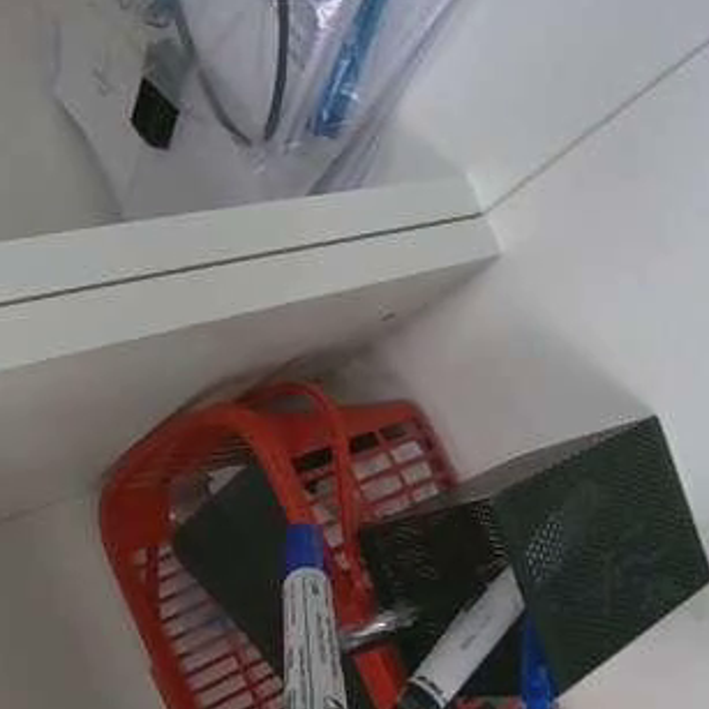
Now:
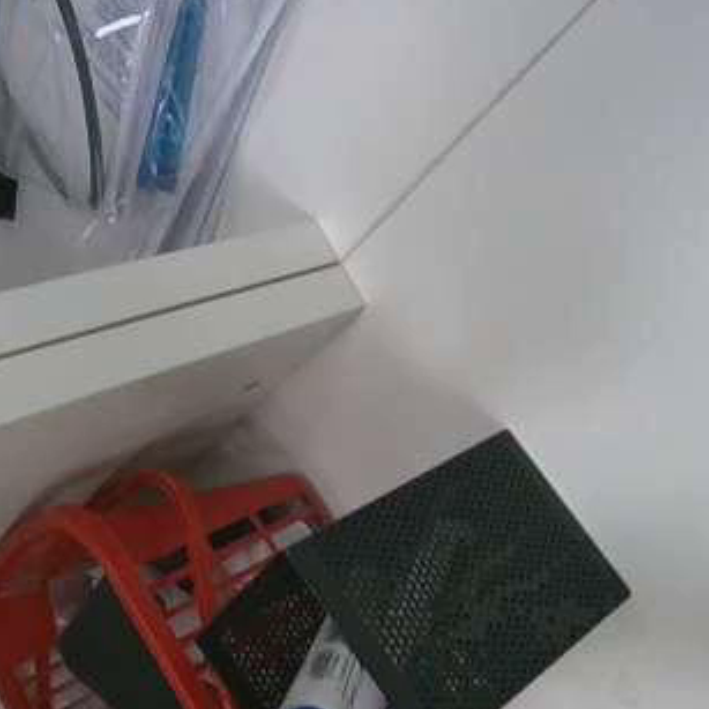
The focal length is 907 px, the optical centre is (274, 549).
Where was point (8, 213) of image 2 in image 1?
[163, 143]
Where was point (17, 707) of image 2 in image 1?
[129, 589]
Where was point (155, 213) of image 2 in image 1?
[318, 156]
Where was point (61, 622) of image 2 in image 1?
[173, 518]
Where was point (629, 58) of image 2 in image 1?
out of view
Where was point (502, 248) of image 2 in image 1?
[636, 216]
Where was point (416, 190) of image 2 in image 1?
[564, 159]
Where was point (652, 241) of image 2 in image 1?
out of view
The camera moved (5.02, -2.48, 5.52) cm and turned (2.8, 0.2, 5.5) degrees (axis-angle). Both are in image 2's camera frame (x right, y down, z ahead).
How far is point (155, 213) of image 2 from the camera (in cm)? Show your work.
Same point in image 1: (318, 156)
Lens distortion: small
Corrected for the turn = (318, 156) rotated by (-2.8, -0.2, -5.5) degrees = (279, 205)
Disparity in x = 279 - 155 = 124 px
Pixels from centre = 279 - 274 = 5 px
Depth = (focal length × move right - pixels from centre × move ahead) / disparity = (907 × 5.02 - 5 × 5.52) / 124 = (4553.14 - 27.6) / 124 = 4525.54 / 124 = 36.5 cm
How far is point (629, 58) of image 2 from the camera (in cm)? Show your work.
Same point in image 1: out of view, so can't triangulate
Estimated depth ≈ 24.1 cm
